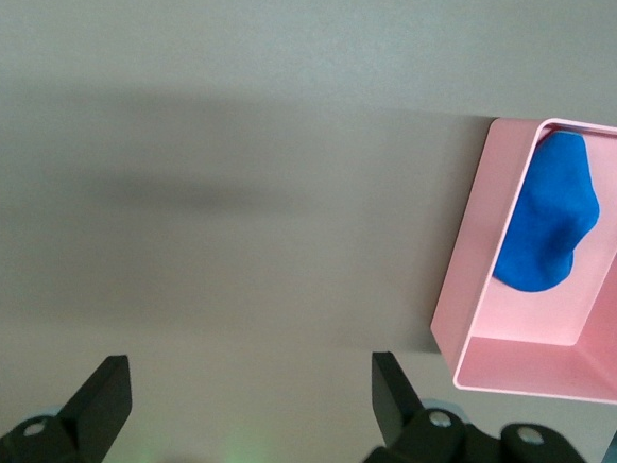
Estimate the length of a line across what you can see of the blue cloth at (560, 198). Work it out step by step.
Physical size ≈ 19.8 cm
Edge pixels: (529, 291), (582, 137)
Size in the image = √((582 − 529)² + (291 − 137)²) = 163 px
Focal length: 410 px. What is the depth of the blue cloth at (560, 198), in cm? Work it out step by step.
Depth = focal length × physical size ÷ size in the image = 410 × 19.8 ÷ 163 = 49.8 cm
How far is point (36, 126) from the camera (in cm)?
47.2
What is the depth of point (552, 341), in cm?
58.6
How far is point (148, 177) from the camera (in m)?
0.495
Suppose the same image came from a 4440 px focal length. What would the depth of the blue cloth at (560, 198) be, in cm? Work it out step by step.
Depth = focal length × physical size ÷ size in the image = 4440 × 19.8 ÷ 163 = 539.3 cm
